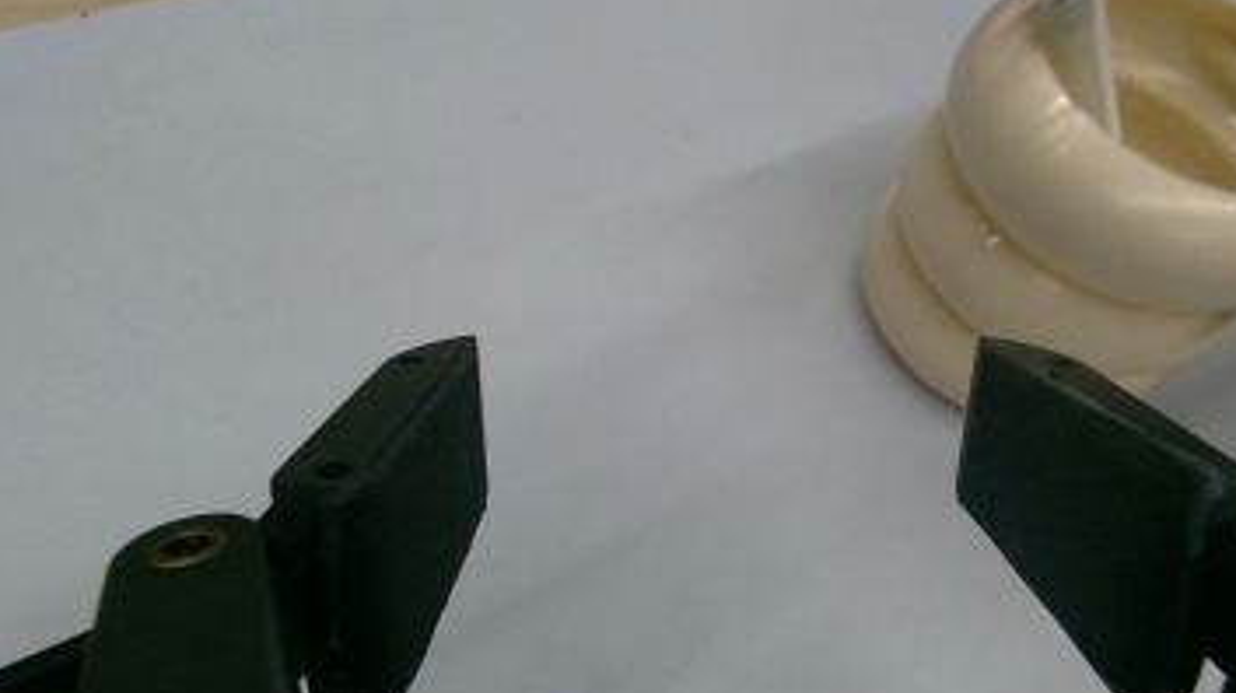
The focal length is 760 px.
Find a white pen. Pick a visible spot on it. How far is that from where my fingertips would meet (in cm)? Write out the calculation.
Where the fingertips would meet: pixel (744, 425), depth ≈ 11.2 cm
White pen: pixel (1076, 12), depth ≈ 16.9 cm
Ahead = object depth − fingertip depth = 16.9 − 11.2 = 5.7 cm
Right of the fingertips ≈ 8.0 cm
Down from the fingertips ≈ -9.0 cm
Total distance = √(ahead² + right² + down²) = √(5.7² + 8.0² + (-9.0)²) = 13.3 cm
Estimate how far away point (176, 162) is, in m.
0.250
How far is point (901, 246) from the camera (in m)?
0.226
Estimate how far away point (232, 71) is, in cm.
27.3
